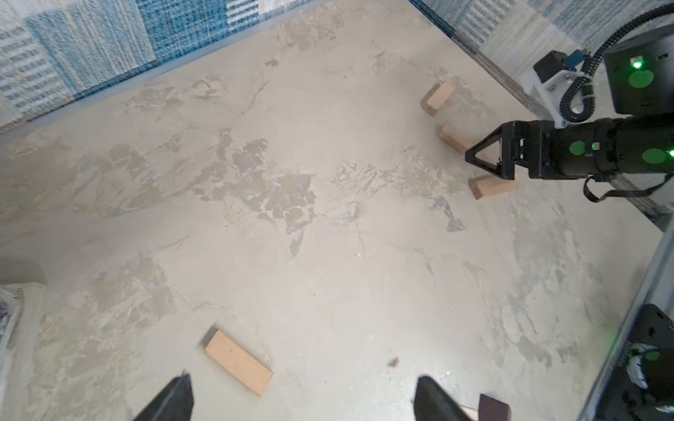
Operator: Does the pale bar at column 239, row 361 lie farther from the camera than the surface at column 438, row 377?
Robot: No
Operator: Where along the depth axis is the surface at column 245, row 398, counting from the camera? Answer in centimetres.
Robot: 32.0
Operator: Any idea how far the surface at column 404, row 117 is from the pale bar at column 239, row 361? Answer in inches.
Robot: 17.0
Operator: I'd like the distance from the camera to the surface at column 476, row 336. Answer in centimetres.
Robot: 41.9
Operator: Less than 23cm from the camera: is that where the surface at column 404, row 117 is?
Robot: No
